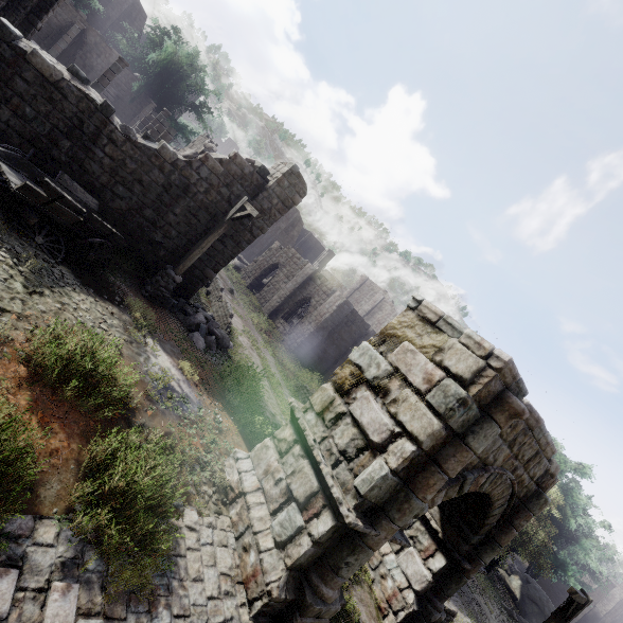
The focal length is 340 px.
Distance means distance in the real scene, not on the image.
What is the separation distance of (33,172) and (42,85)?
2.74 meters

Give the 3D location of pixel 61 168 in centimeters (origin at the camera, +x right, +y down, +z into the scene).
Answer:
(-759, -436, 1037)

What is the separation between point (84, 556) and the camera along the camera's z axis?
14.7ft

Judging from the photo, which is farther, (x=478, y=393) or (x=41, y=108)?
(x=41, y=108)

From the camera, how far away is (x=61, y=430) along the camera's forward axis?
209 inches

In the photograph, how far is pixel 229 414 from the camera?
9.96 m

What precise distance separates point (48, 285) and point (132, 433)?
3.92 m

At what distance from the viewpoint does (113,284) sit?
10124 millimetres

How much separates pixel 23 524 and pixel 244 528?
12.1ft

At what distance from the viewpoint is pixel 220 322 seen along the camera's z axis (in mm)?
15738

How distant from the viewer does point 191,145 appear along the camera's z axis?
2503 cm

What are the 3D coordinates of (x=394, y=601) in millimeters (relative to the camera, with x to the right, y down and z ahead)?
(2264, 7819, 9343)

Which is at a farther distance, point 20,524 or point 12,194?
point 12,194

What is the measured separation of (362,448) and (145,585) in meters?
3.79

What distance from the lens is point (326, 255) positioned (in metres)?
62.5

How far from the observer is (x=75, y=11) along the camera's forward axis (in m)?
28.3

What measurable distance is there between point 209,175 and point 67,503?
10.6 metres

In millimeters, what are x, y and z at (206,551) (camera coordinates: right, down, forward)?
(-1809, 4125, 5999)

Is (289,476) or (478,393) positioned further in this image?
(289,476)

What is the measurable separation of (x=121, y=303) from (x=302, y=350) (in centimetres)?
1703

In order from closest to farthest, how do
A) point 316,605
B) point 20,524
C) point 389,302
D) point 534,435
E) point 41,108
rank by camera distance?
point 20,524
point 316,605
point 534,435
point 41,108
point 389,302

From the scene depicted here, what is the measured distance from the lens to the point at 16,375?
521cm

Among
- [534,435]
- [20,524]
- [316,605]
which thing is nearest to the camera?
[20,524]
